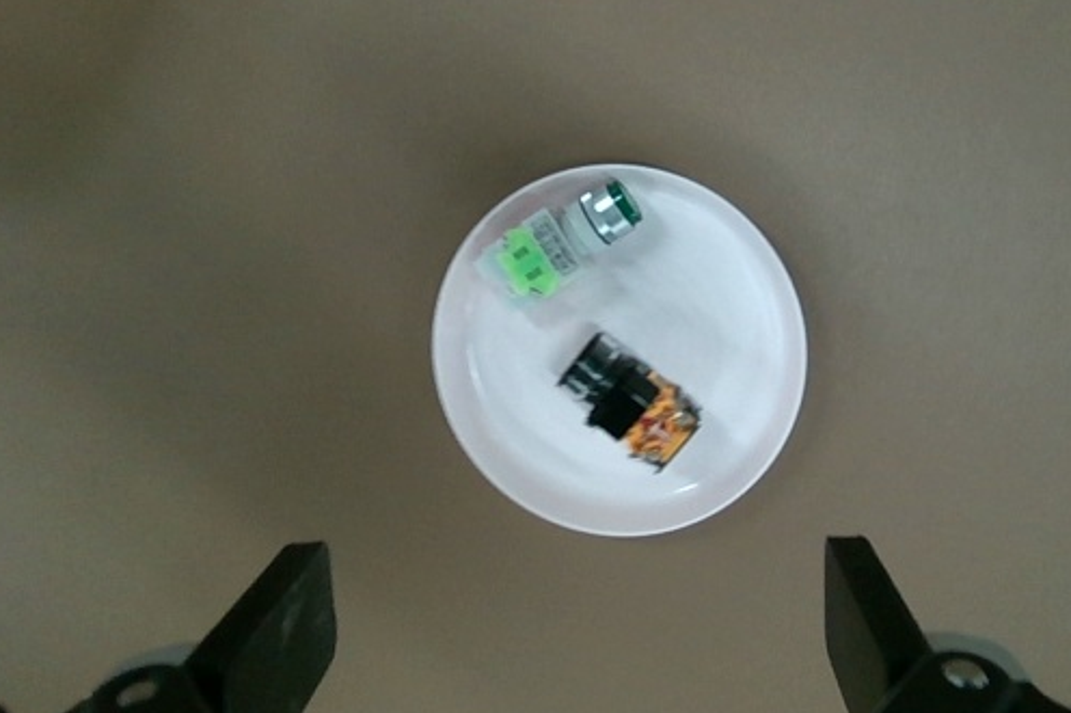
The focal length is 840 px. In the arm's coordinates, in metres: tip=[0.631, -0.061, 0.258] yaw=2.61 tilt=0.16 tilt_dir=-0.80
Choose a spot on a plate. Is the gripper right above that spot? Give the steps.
Plate: pixel (694, 290)
Going straight down, the gripper lands at: (688, 331)
Gap right in the picture: about 0.003 m
Gap up in the picture: about 0.020 m
Picture right, in the arm's axes = (cos(yaw), sin(yaw)) = (cos(2.61), sin(2.61)) = (-0.862, 0.507)
Picture up, in the arm's axes = (-sin(yaw), cos(yaw)) = (-0.507, -0.862)
Move = gap right * picture right + gap up * picture up = 0.003 * (-0.862, 0.507) + 0.020 * (-0.507, -0.862) = (-0.013, -0.016) m
Goal = tip + move = (0.631, -0.061) + (-0.013, -0.016) = (0.618, -0.077) m
Distance to move = sqrt((-0.013)^2 + (-0.016)^2) = 0.021 m
Lined up (within 0.02 m)? 0.021 >= 0.02, so no
